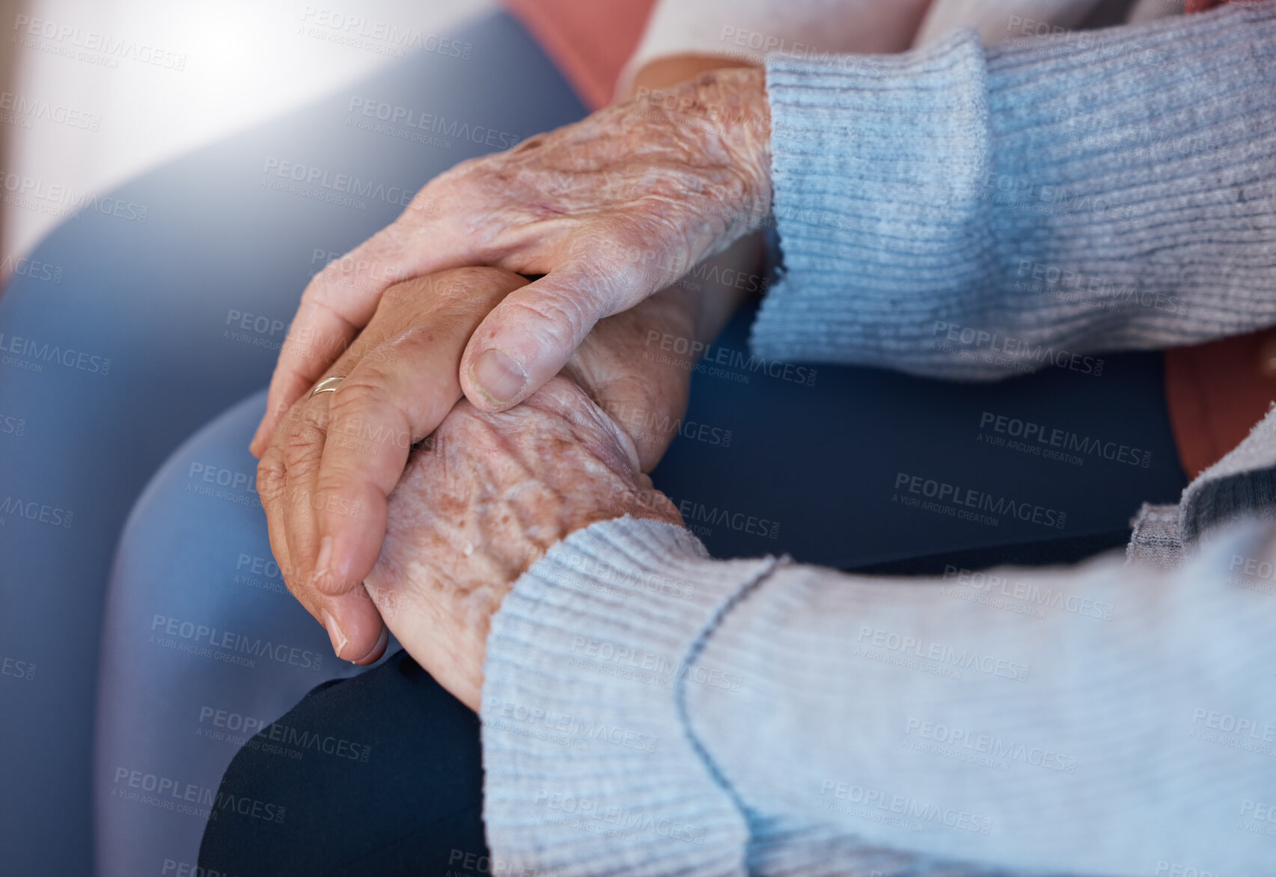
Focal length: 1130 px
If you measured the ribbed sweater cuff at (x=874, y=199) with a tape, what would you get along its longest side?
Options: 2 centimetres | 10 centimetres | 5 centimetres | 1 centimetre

10 centimetres

